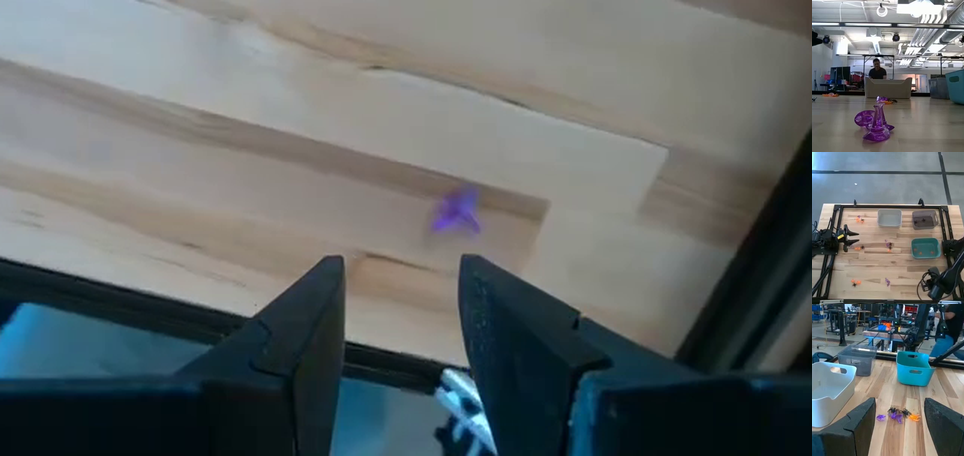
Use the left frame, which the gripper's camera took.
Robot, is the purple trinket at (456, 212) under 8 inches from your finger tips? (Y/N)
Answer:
Y
